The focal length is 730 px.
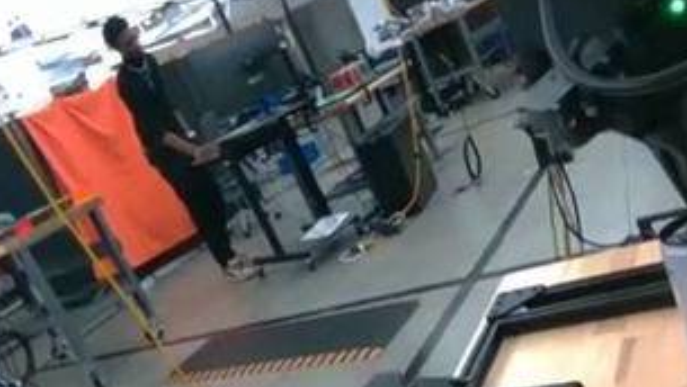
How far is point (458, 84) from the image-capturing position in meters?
6.043

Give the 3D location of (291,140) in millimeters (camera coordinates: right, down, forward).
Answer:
(-349, -342, 5008)

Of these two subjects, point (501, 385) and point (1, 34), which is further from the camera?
point (1, 34)

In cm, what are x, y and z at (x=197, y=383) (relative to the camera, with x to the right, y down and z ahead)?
(-75.2, 98.1, 366.7)

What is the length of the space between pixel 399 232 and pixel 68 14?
2881mm

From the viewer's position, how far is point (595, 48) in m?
0.412

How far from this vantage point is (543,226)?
145.93 inches

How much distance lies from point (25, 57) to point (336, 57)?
2.275m

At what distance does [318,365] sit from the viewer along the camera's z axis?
3.244 m

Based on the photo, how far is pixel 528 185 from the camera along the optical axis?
4485 mm

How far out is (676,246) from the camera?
0.521 m

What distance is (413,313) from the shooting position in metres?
3.338

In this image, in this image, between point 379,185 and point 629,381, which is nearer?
point 629,381

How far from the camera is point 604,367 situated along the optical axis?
690mm

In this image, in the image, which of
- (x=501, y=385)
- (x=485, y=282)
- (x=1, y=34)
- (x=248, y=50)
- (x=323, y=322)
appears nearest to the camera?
(x=501, y=385)

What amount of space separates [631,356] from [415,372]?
2164mm

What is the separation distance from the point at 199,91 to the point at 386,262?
163.3 centimetres

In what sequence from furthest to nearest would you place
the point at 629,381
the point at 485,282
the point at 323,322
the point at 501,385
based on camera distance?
the point at 323,322 > the point at 485,282 > the point at 501,385 > the point at 629,381

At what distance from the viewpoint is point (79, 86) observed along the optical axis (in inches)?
217.32

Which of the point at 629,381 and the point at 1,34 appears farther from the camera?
the point at 1,34

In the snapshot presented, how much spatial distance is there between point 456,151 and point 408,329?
2.733m

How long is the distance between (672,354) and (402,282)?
10.386 feet

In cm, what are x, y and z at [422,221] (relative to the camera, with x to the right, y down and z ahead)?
(50.8, 19.2, 472.6)
